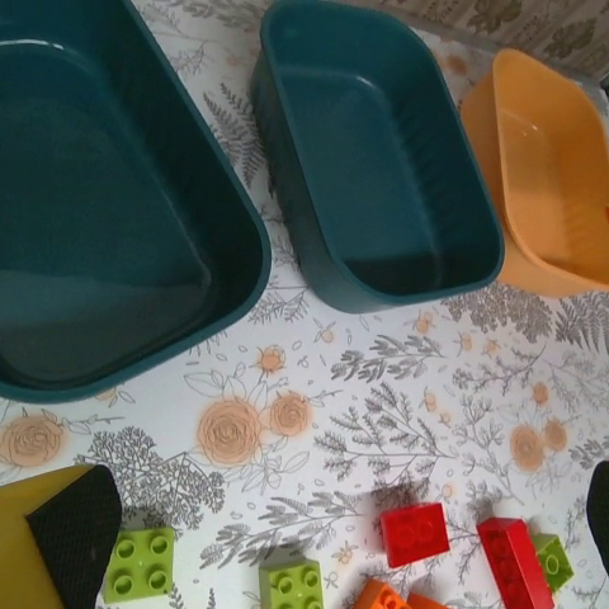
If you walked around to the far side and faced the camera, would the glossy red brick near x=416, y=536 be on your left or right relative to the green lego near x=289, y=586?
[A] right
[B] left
[B]
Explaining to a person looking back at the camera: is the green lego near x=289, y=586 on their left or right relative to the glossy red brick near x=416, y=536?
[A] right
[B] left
[A]
